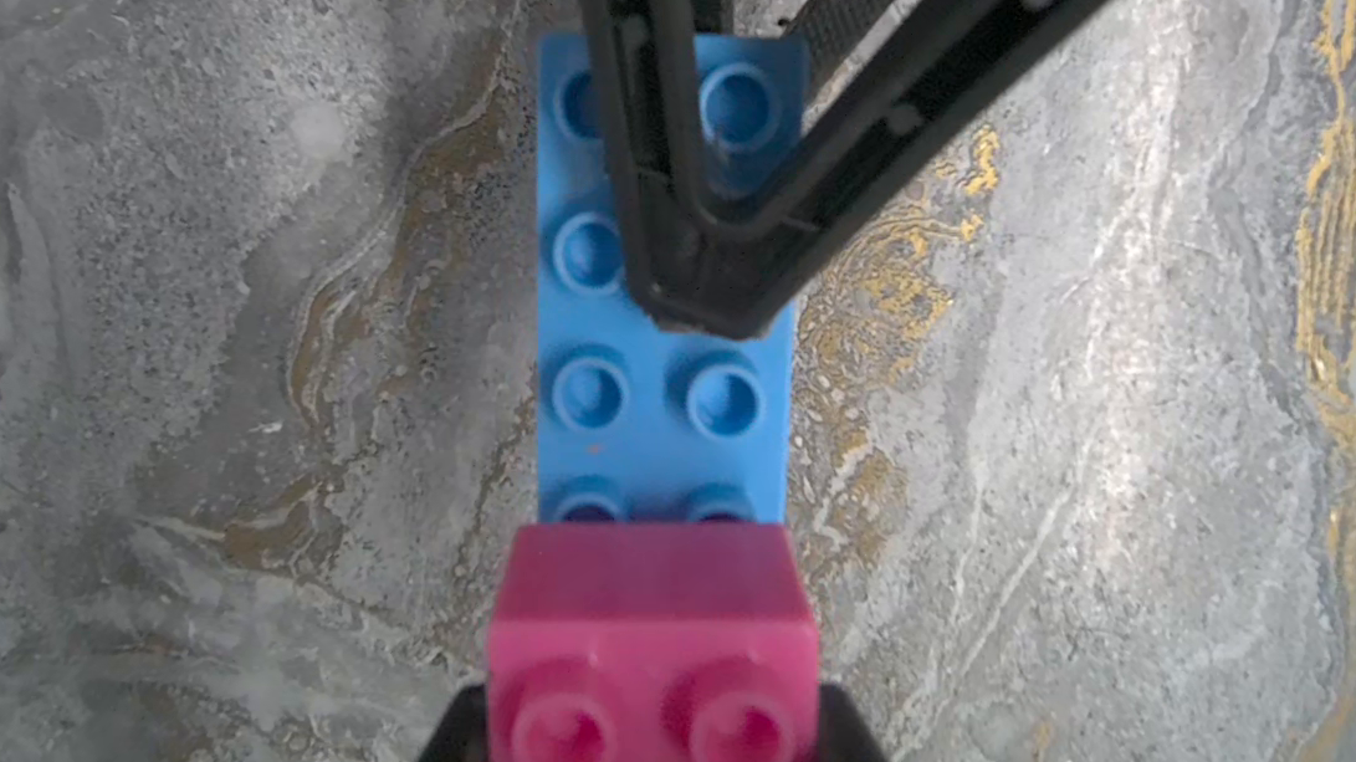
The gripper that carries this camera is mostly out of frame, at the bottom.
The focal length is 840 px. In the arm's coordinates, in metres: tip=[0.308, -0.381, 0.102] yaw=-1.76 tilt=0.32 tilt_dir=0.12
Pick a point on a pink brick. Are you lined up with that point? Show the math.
Pink brick: pixel (653, 757)
Going straight down, the gripper lands at: (660, 736)
Offset right in the picture: about 0.001 m
Offset up in the picture: about 0.008 m (as if seen from straight overhead; perspective puts the point's pixel below the landing spot)
Picture right, in the arm's axes = (cos(yaw), sin(yaw)) = (cos(-1.76), sin(-1.76)) = (-0.188, -0.982)
Picture up, in the arm's axes = (-sin(yaw), cos(yaw)) = (0.982, -0.188)
Move = offset right * picture right + offset up * picture up = 0.001 * (-0.188, -0.982) + 0.008 * (0.982, -0.188) = (0.008, -0.002) m
Target = tip + move = (0.308, -0.381) + (0.008, -0.002) = (0.316, -0.383) m
Length of the move = sqrt(0.008^2 + (-0.002)^2) = 0.008 m
Lined up (within 0.02 m)? 0.008 < 0.02, so yes
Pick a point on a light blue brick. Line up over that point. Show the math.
Light blue brick: pixel (653, 409)
Going straight down, the gripper lands at: (660, 736)
Offset right in the picture: about -0.001 m
Offset up in the picture: about 0.033 m
Picture right, in the arm's axes = (cos(yaw), sin(yaw)) = (cos(-1.76), sin(-1.76)) = (-0.188, -0.982)
Picture up, in the arm's axes = (-sin(yaw), cos(yaw)) = (0.982, -0.188)
Move = offset right * picture right + offset up * picture up = -0.001 * (-0.188, -0.982) + 0.033 * (0.982, -0.188) = (0.033, -0.005) m
Target = tip + move = (0.308, -0.381) + (0.033, -0.005) = (0.341, -0.386) m
Length of the move = sqrt(0.033^2 + (-0.005)^2) = 0.033 m
Lined up already (within 0.02 m)? 0.033 >= 0.02, so no
